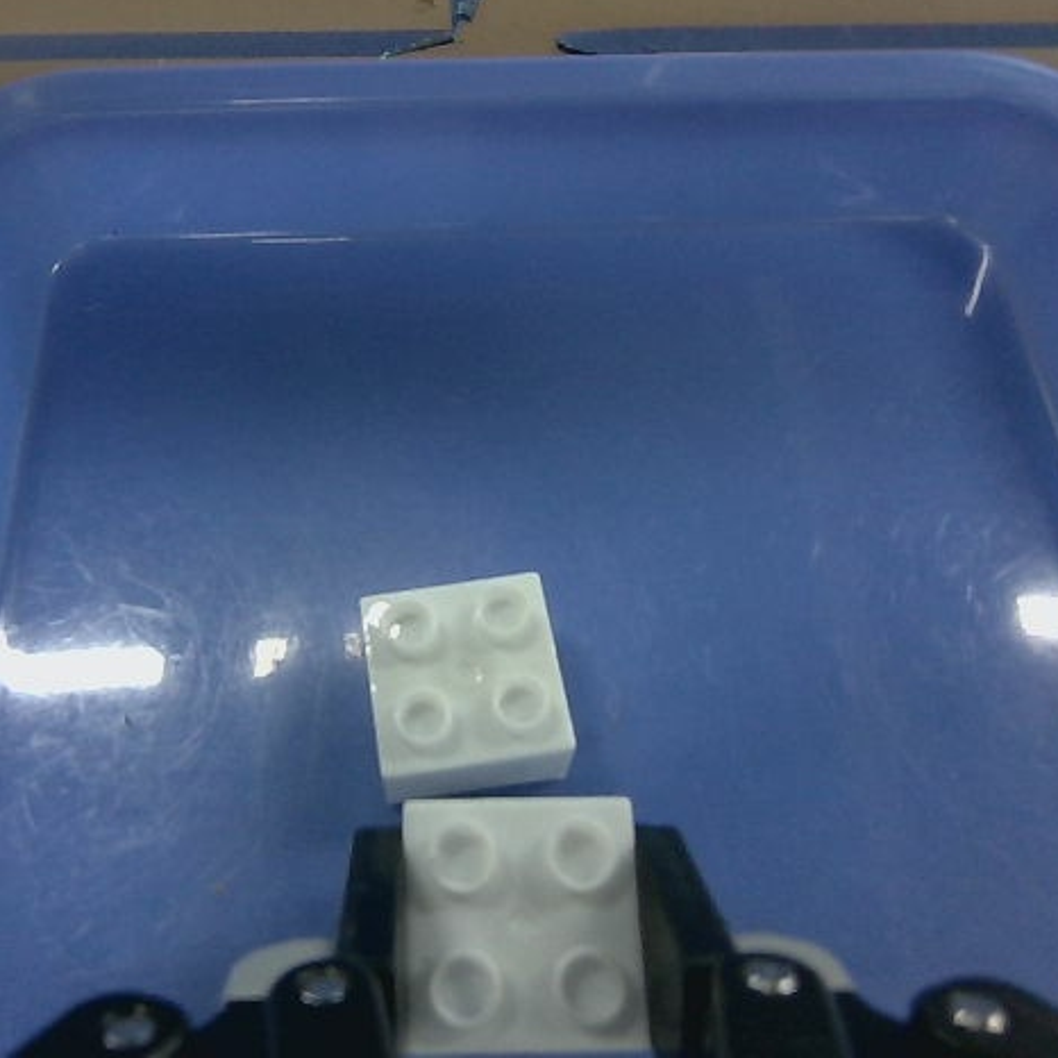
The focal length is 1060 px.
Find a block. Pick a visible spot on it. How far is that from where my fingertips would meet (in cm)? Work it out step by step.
Where the fingertips would meet: pixel (515, 893), depth ≈ 16.0 cm
Block: pixel (471, 716), depth ≈ 17.3 cm
Ahead = object depth − fingertip depth = 17.3 − 16.0 = 1.3 cm
Right of the fingertips ≈ -0.6 cm
Down from the fingertips ≈ -2.4 cm
Total distance = √(ahead² + right² + down²) = √(1.3² + (-0.6)² + (-2.4)²) = 2.8 cm
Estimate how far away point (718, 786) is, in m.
0.187
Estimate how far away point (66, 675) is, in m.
0.197
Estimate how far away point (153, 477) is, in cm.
21.7
